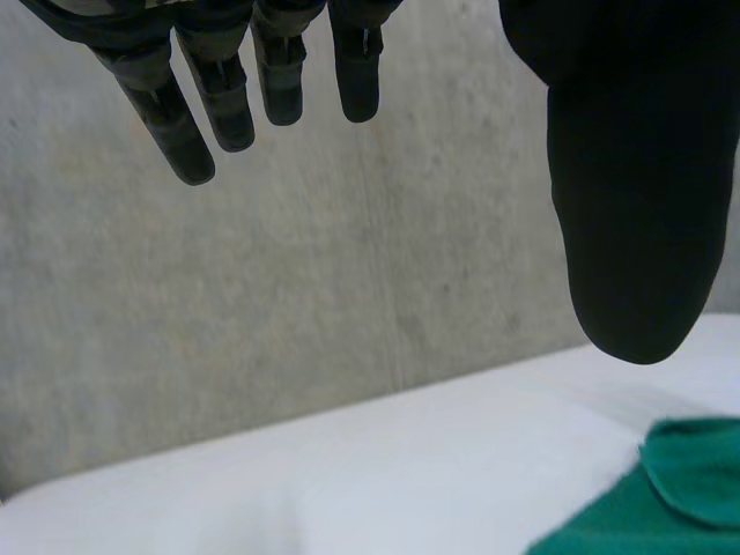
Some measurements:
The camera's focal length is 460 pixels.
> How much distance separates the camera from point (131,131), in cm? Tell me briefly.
59.4 centimetres, roughly.
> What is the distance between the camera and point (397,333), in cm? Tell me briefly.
71.9 centimetres.
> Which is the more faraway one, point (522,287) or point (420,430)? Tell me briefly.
Point (522,287), it's more distant.
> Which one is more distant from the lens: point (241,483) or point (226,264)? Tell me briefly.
Farther: point (226,264)
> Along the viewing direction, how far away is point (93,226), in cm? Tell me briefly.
Its depth is about 59.6 centimetres.
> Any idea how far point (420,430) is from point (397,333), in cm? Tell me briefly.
Best guess: 17.3 centimetres.
